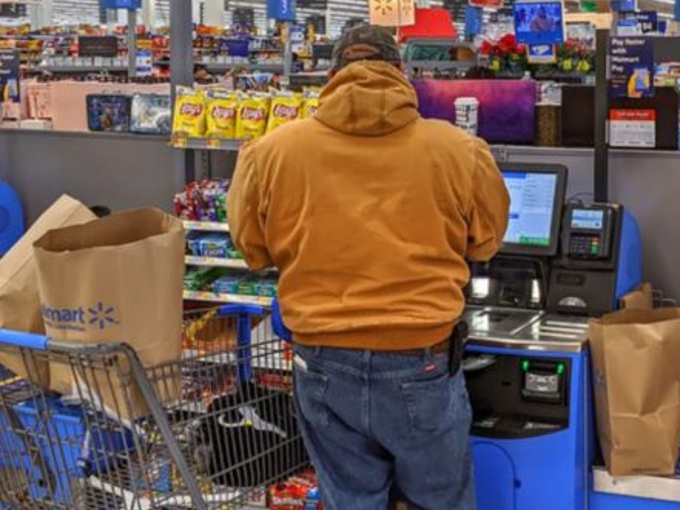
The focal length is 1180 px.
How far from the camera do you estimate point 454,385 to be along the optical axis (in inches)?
126

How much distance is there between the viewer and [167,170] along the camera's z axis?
17.8ft

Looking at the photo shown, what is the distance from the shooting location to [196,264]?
4.70 m

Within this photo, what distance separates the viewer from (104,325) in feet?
10.5

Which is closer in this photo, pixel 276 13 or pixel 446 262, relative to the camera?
pixel 446 262

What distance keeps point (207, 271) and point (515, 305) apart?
1.34 metres

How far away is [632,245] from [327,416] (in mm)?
1454

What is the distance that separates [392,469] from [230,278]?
5.30 ft

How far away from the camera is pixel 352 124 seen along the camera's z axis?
3011 mm

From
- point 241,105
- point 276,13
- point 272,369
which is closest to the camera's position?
point 272,369

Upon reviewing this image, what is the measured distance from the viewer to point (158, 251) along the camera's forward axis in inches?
132

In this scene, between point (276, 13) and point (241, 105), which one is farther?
point (276, 13)

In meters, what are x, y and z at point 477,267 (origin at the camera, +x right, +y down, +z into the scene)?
(0.49, 0.04, 4.21)

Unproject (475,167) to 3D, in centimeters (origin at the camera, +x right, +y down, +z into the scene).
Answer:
(36, -23, 309)

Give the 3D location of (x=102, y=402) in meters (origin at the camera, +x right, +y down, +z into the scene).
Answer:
(-0.62, 0.39, 3.18)

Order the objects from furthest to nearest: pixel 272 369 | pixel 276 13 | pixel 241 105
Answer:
pixel 276 13 → pixel 241 105 → pixel 272 369

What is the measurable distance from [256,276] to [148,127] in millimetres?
1170

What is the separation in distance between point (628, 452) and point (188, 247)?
1944 mm

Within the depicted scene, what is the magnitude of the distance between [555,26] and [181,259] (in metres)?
9.27

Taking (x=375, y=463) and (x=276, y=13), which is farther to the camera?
(x=276, y=13)

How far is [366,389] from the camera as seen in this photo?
10.1ft

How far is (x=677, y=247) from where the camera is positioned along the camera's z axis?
14.1 ft

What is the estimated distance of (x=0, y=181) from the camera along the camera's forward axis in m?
5.79
